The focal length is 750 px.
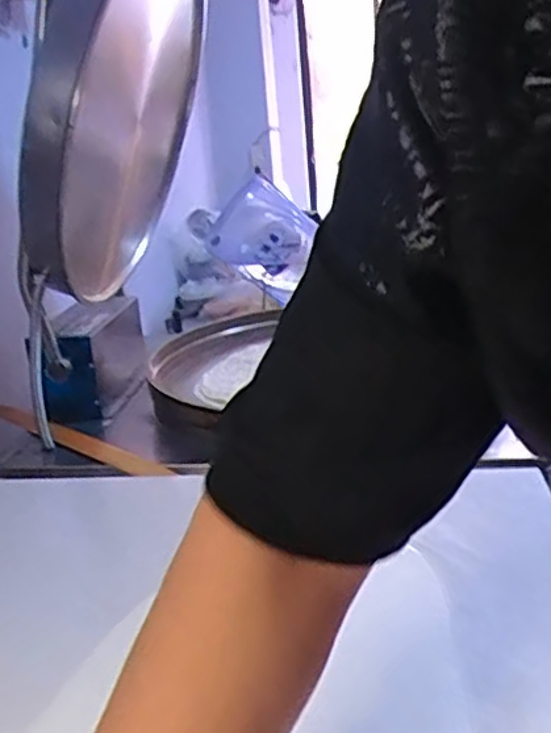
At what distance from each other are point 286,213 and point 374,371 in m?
1.994

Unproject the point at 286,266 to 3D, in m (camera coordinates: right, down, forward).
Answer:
(0.031, -0.299, 2.218)

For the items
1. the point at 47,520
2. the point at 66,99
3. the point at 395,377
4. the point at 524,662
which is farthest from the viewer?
the point at 66,99

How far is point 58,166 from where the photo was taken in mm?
948

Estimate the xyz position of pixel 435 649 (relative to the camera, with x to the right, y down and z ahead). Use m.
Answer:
(0.112, 0.198, 0.536)

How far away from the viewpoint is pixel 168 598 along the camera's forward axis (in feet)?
1.056

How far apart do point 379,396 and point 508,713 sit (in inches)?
11.88

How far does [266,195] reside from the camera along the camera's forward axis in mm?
2188

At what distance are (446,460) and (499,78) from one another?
15.0 cm

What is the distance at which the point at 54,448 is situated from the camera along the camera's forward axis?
1.115m

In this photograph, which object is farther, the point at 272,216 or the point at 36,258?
the point at 272,216

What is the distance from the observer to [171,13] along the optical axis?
3.983 ft

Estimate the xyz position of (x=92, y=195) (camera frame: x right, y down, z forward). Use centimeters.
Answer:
(-27.4, -25.7, 110.9)

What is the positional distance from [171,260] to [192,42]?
1.104 m

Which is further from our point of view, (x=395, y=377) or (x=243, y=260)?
(x=243, y=260)

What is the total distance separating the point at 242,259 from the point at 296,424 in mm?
1863

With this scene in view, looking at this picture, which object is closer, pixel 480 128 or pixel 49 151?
pixel 480 128

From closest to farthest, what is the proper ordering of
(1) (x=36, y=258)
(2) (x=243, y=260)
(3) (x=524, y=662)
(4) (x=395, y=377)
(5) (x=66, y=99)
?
(4) (x=395, y=377) < (3) (x=524, y=662) < (5) (x=66, y=99) < (1) (x=36, y=258) < (2) (x=243, y=260)

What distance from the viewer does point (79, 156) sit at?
3.304 ft

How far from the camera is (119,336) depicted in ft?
4.390

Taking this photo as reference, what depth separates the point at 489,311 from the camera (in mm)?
241

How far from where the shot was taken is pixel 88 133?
1.011 metres

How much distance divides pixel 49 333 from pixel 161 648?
0.866m
